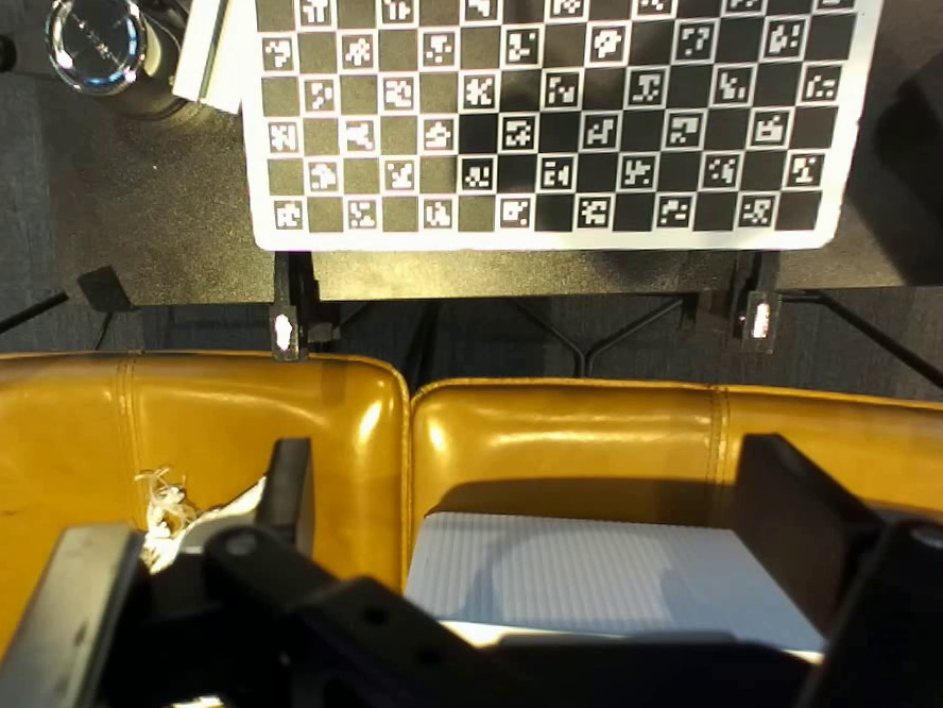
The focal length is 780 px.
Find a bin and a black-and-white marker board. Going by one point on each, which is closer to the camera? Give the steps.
Bin: at (560, 570), depth: about 48.6 cm
Black-and-white marker board: at (560, 153), depth: about 38.4 cm
Comparison: 38.4 < 48.6
Closer to the camera: black-and-white marker board
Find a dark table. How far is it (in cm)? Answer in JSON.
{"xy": [168, 212], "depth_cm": 50.3}
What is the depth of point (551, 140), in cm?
38.4
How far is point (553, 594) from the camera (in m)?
0.458
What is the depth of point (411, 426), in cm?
56.8
